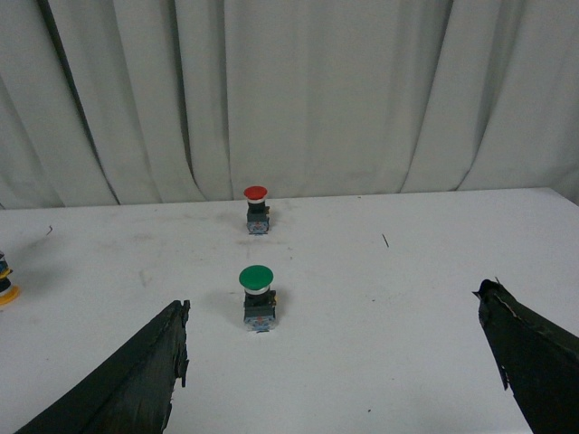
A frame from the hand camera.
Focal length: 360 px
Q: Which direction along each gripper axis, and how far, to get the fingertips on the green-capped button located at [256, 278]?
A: 4.7 cm left, 18.9 cm down, 24.4 cm forward
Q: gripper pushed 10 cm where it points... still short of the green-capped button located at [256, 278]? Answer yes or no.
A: Yes
